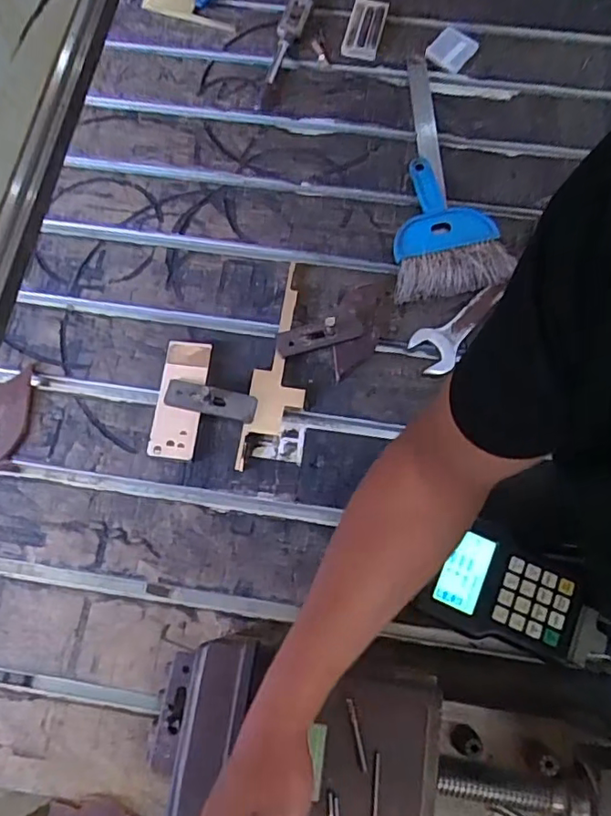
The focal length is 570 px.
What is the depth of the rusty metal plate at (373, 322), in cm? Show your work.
Opposite edges: (357, 285), (347, 376)
Real span ≈ 10.3 cm
Apparent span = √((357 − 347)² + (376 − 285)²) = 92 px
Distance = focal length × real span / apparent span = 570 × 10.3 / 92 = 63.8 cm
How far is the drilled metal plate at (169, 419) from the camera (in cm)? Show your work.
Opposite edges: (192, 342), (169, 459)
Real span ≈ 13.0 cm
Apparent span = √((192 − 169)² + (459 − 342)²) = 119 px
Distance = focal length × real span / apparent span = 570 × 13.0 / 119 = 62.3 cm
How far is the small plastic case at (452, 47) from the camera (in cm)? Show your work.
Opposite edges: (466, 34), (436, 67)
Real span ≈ 6.0 cm
Apparent span = √((466 − 436)² + (67 − 34)²) = 45 px
Distance = focal length × real span / apparent span = 570 × 6.0 / 45 = 76.0 cm
